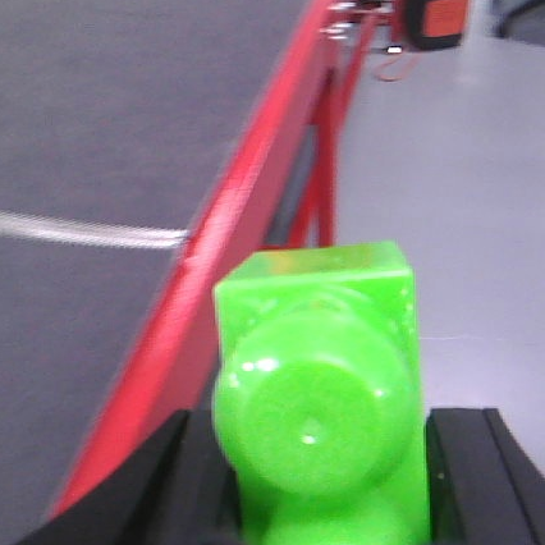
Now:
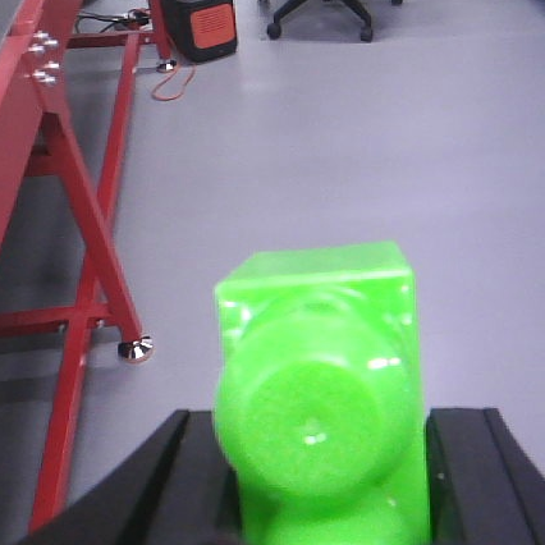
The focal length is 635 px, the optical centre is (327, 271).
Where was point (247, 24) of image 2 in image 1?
[477, 20]
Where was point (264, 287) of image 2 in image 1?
moved
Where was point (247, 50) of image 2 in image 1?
[472, 45]
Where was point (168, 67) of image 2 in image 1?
[394, 50]
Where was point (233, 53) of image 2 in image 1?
[458, 45]
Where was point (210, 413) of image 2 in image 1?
on the gripper
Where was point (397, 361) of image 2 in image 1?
moved
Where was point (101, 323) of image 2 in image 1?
hidden
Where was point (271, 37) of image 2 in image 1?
[498, 36]
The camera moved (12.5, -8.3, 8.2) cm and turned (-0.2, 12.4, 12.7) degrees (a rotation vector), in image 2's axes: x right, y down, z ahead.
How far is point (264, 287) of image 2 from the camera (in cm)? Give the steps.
Same point in image 1: it moved, so can't triangulate
Depth by eye: about 10.7 cm
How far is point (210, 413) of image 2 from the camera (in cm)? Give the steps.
Same point in image 1: it moves with the camera, so can't triangulate
Depth by eye: about 11.6 cm
